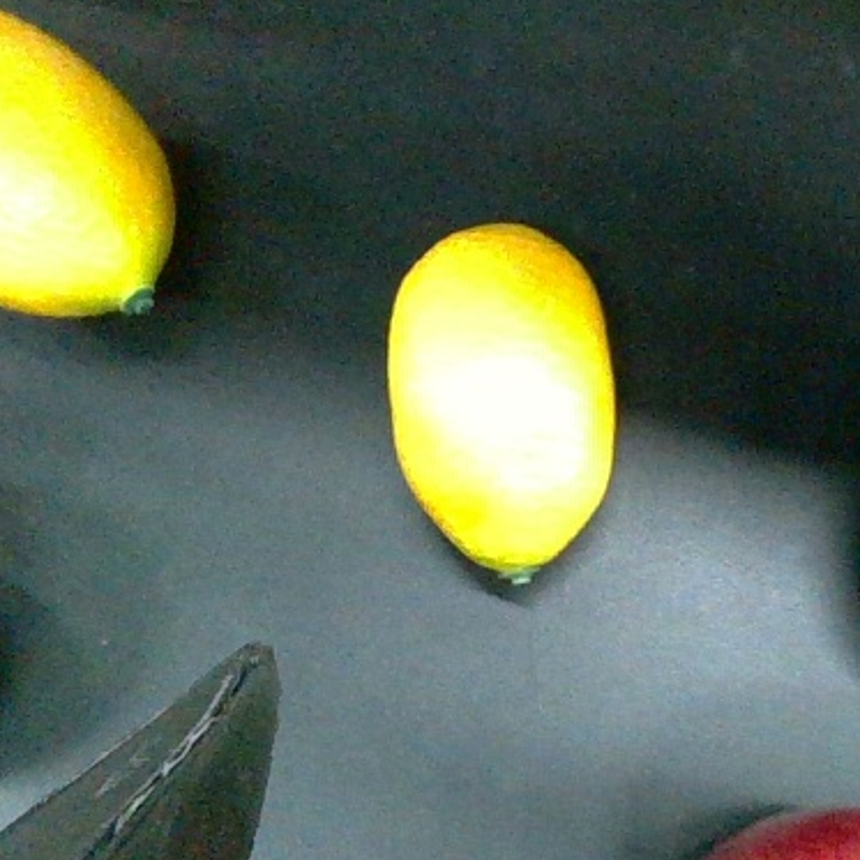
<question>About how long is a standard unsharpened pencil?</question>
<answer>A standard unsharpened pencil is about 19 centimetres long.</answer>
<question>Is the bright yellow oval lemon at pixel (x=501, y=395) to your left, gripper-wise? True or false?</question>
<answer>true</answer>
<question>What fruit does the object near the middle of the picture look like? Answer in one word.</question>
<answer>Lemon</answer>
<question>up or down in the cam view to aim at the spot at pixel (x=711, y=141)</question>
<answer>The gripper should go up.</answer>
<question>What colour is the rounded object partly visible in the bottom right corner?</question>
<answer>Dark red</answer>
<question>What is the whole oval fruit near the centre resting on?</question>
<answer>A dark grey surface</answer>
